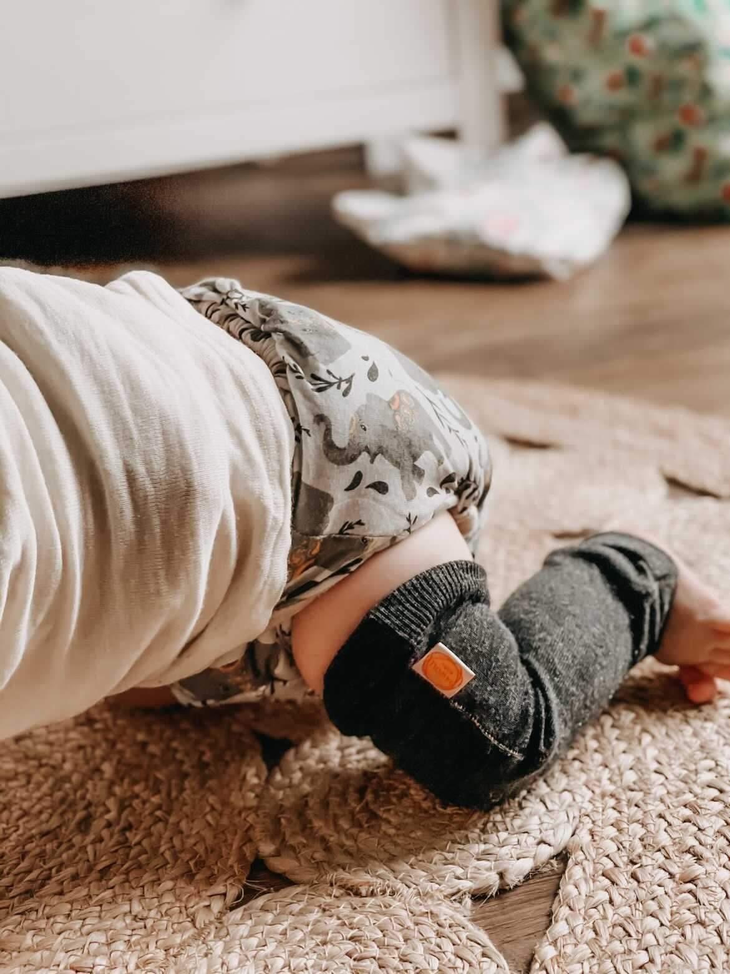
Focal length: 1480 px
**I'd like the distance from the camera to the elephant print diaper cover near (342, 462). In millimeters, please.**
800 mm

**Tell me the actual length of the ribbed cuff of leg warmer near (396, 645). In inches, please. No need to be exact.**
4 in

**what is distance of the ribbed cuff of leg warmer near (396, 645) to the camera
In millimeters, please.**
803 mm

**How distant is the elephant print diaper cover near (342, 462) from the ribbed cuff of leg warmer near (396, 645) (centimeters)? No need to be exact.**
10 cm

